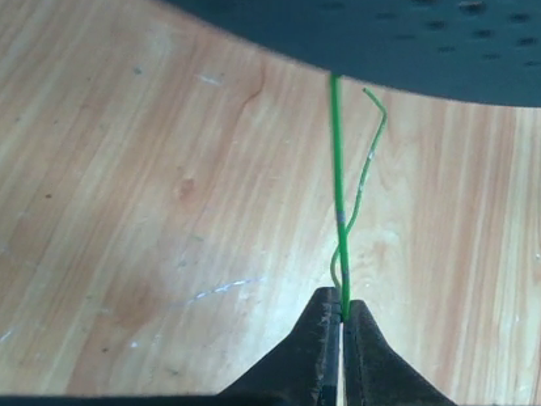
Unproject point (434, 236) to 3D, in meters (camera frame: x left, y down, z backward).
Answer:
(-0.081, 0.016, -0.270)

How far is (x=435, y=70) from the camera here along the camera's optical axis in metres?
0.075

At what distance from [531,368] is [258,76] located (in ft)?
0.640

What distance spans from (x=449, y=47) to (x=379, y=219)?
0.640 feet

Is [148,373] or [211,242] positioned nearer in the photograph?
[148,373]

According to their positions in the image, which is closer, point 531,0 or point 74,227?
point 531,0

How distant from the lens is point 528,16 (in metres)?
0.065

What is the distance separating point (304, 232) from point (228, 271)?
0.127 ft

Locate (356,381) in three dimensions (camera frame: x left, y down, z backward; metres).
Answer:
(-0.013, 0.028, -0.086)

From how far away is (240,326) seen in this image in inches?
8.82

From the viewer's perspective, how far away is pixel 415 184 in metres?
0.276

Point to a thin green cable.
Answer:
(338,166)

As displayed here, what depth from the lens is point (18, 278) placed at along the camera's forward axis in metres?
0.204

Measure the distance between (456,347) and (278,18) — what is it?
8.89 inches

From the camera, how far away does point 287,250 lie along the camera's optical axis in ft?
0.790

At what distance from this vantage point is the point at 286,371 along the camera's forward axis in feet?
0.300

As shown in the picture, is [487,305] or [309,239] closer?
[309,239]

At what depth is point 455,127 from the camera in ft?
0.970
